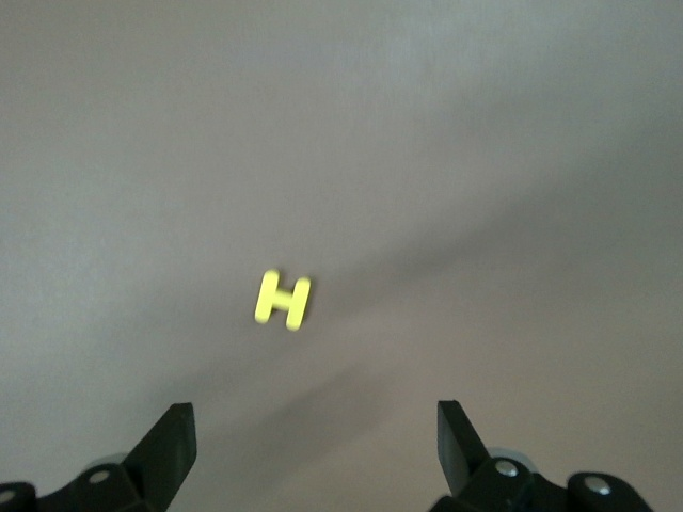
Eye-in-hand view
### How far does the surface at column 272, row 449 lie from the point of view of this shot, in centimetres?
28.5

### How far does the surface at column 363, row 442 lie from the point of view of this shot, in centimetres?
28.7

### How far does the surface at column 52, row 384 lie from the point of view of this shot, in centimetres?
27.0

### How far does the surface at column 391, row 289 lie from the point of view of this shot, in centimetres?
27.0

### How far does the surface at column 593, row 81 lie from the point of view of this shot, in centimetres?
25.3

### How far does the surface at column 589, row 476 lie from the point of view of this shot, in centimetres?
9.9

